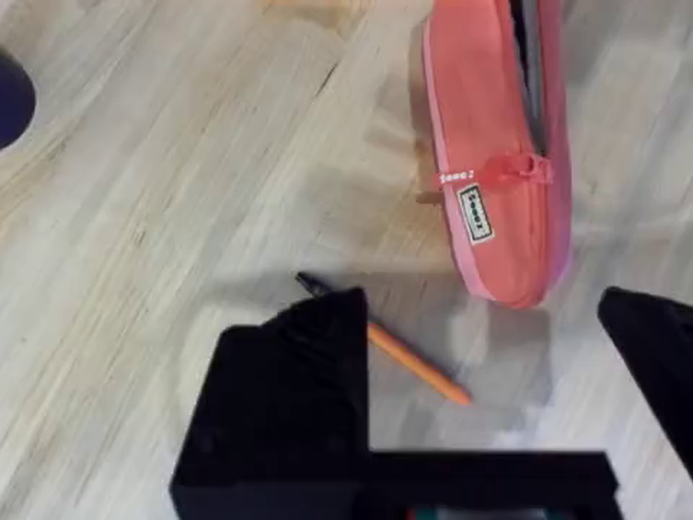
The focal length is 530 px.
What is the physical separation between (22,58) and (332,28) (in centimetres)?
22.6

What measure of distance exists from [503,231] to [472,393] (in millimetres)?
117

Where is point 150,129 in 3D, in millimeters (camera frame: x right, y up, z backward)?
(-140, 94, -384)

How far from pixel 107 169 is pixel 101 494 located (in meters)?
0.220

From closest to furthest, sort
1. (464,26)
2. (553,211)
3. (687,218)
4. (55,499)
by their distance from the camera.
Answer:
(553,211) → (464,26) → (55,499) → (687,218)

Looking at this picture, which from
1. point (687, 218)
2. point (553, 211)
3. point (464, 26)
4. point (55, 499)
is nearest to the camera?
point (553, 211)

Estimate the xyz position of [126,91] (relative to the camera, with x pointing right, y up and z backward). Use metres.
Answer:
(-0.159, 0.122, -0.388)

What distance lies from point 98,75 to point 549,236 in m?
0.332

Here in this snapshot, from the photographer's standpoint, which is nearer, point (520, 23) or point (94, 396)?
point (520, 23)

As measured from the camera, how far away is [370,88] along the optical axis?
15.34 inches

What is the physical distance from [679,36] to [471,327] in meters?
0.278

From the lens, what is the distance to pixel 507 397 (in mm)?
359

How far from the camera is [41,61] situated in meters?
0.391

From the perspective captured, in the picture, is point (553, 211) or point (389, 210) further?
point (389, 210)

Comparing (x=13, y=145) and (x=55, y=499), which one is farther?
(x=13, y=145)

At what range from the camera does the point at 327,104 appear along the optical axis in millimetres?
388

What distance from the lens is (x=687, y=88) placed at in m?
0.392

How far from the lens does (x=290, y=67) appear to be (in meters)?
0.392

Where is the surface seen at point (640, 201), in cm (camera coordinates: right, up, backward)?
(21.6, 4.3, -38.0)

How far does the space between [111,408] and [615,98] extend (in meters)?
0.423

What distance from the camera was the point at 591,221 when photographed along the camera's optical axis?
377 millimetres

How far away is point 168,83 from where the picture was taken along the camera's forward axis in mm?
389

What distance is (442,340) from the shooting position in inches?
14.36
